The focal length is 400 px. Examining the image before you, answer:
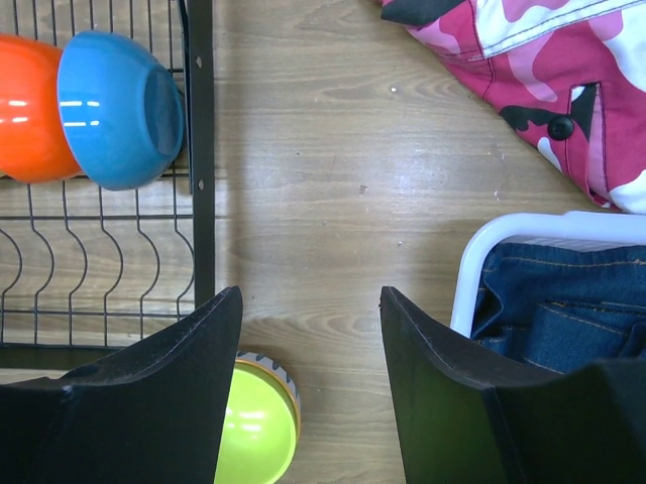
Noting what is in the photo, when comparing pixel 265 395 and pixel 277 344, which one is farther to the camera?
pixel 277 344

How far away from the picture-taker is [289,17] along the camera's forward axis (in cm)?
34.7

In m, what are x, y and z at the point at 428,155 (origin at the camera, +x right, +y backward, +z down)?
(0.091, -0.350, -0.078)

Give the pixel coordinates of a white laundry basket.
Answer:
[505, 242]

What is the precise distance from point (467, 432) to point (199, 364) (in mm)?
67

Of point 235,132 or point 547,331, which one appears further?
point 235,132

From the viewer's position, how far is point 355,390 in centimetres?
37.8

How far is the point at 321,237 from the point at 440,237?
10.8 centimetres

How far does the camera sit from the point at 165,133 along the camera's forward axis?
0.986 feet

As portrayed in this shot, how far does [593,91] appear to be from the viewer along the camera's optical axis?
28.6cm

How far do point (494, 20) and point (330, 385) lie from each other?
0.331m

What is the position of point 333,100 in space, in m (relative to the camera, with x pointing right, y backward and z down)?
(0.007, -0.352, -0.128)

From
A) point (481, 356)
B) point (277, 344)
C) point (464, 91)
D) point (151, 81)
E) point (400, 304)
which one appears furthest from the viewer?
point (277, 344)

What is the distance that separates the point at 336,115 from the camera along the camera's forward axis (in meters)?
0.353

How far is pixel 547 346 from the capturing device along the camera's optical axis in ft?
0.847

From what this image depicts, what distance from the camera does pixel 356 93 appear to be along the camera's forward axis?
34.9 centimetres

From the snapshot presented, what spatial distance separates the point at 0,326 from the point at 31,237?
0.325ft

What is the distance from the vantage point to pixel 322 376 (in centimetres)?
38.0
